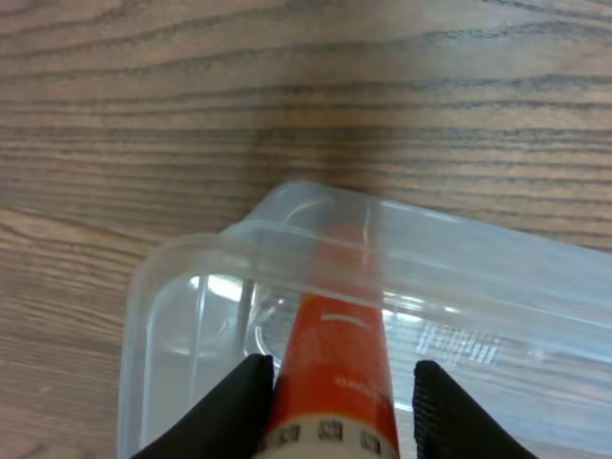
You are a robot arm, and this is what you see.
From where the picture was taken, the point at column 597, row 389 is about 0.206 metres away.
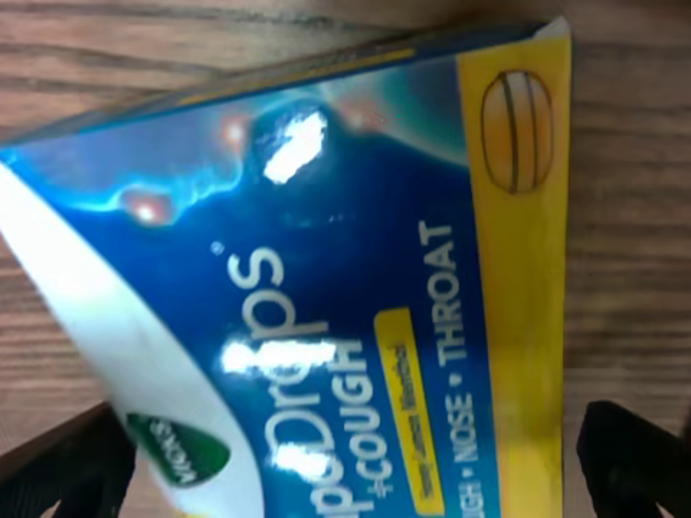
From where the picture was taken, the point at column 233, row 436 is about 0.080 metres away.
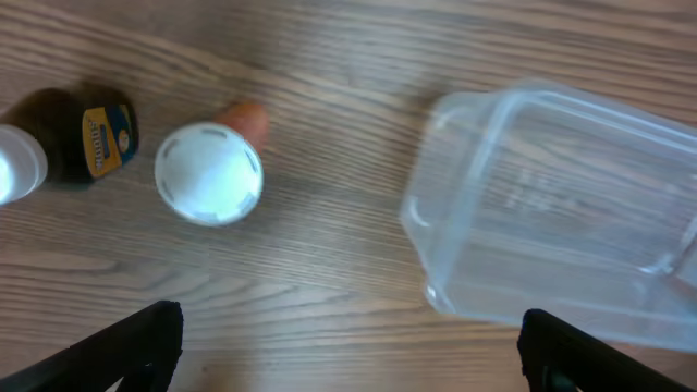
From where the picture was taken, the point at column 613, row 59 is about 0.272 metres away.
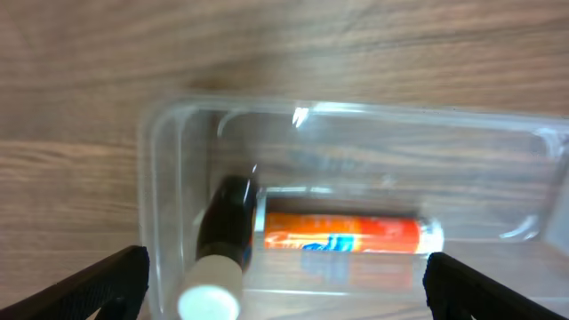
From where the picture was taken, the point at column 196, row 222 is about 0.246 metres away.
